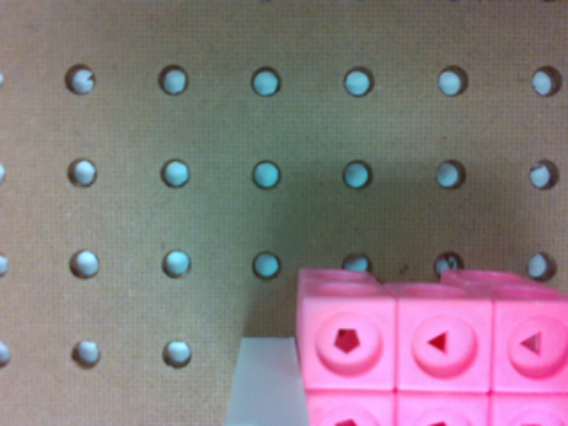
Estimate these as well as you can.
From the lens, the spot at [552, 281] is about 0.152 m away.
The spot at [66, 235] appears at a camera distance of 0.151 m.
Of the spot at [481, 73] and the spot at [448, 306], the one in front from the camera's view is the spot at [448, 306].
Going straight from the spot at [494, 277] to the spot at [552, 281] covers 0.027 m.
The z-distance from the camera to the spot at [494, 277] is 0.137 m.
